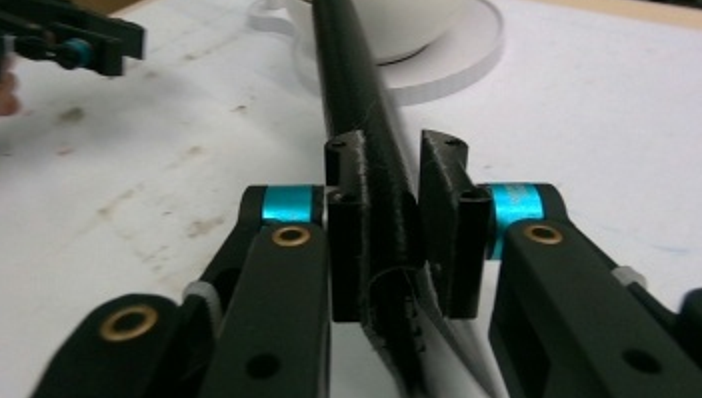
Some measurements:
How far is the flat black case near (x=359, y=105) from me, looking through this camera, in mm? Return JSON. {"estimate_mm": 163}
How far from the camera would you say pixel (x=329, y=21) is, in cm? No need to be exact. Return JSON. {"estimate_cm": 22}
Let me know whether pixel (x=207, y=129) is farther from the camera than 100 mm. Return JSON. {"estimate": true}
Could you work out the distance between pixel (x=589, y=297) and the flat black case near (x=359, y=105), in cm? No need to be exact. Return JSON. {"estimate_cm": 12}
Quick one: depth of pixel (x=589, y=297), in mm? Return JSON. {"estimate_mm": 60}
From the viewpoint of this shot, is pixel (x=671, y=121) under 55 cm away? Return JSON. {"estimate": true}
